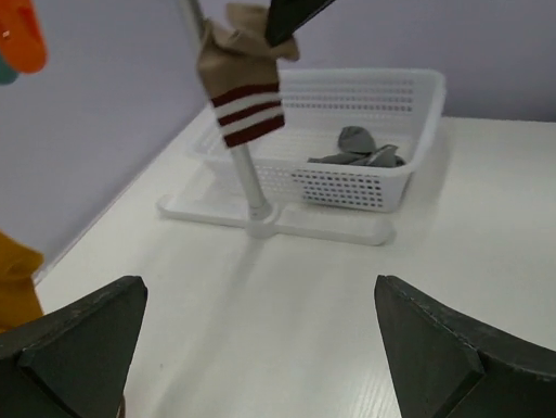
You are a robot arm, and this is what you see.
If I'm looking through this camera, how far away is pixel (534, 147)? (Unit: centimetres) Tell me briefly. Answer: In camera coordinates, pixel (534, 147) has a depth of 64.3 centimetres.
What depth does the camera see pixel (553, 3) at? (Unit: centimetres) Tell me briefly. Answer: Looking through the camera, pixel (553, 3) is about 62.4 centimetres away.
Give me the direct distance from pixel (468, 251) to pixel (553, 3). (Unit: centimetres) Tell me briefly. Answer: Taking depth into account, pixel (468, 251) and pixel (553, 3) are 39.3 centimetres apart.
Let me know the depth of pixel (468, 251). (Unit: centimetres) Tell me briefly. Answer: The camera sees pixel (468, 251) at a depth of 52.3 centimetres.
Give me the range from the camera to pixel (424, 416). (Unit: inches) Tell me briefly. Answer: The estimated depth of pixel (424, 416) from the camera is 3.9 inches.
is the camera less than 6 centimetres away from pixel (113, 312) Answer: no
